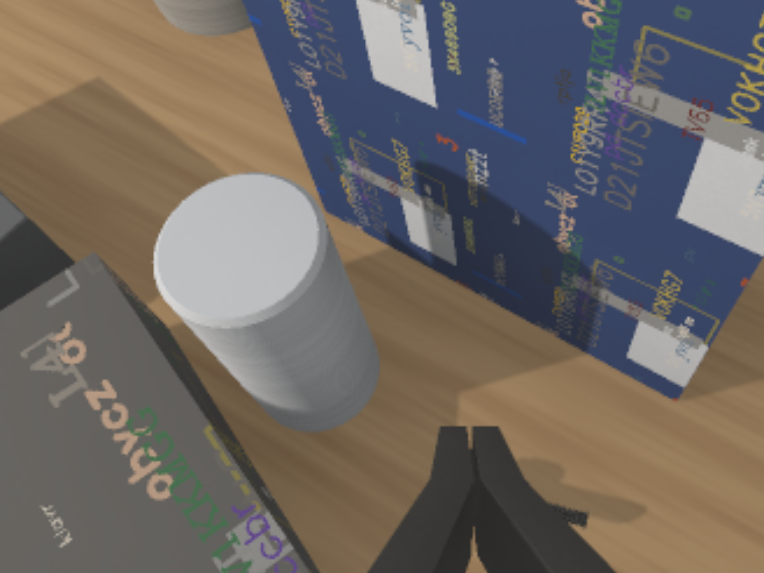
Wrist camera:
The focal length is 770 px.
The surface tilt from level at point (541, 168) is 90 deg.
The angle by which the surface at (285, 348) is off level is 90 deg.
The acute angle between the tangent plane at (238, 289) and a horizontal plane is 0 deg.
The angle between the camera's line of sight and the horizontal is 62 deg.
